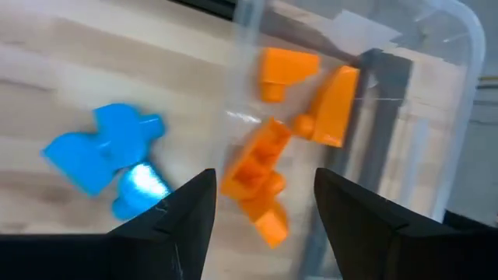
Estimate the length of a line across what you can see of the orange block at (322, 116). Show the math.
True size ≈ 8.6 cm
Opposite edges: (316, 141), (333, 73)
Apparent size = √((333 − 316)² + (141 − 73)²) = 70 px
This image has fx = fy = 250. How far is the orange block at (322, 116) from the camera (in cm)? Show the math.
Depth = focal length × true size / apparent size = 250 × 8.6 / 70 = 30.7 cm
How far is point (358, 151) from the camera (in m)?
0.34
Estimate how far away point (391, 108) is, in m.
0.34
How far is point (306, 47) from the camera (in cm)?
31.4
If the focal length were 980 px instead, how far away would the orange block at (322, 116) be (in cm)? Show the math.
Depth = focal length × true size / apparent size = 980 × 8.6 / 70 = 120.4 cm
